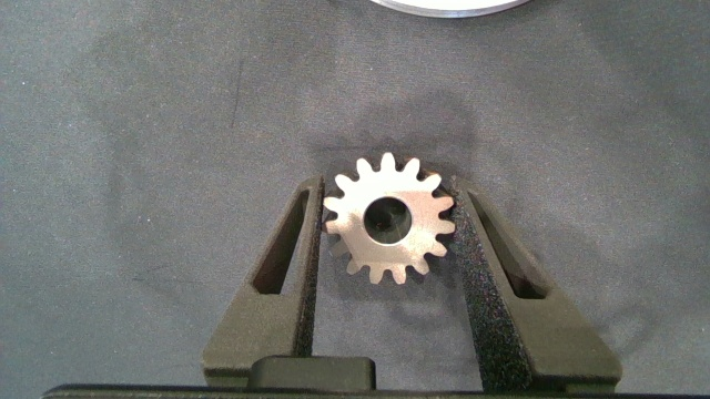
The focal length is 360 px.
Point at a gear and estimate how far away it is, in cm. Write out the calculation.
Pixel: (388, 225)
Opposite edges: (386, 153), (392, 274)
Apparent size = √((392 − 386)² + (274 − 153)²) = 121 px
True size ≈ 4.0 cm
Distance from the camera = focal length × true size / apparent size = 360 × 4.0 / 121 = 11.9 cm
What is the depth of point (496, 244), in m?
0.096
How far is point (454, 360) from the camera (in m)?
0.145
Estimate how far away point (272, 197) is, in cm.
13.6
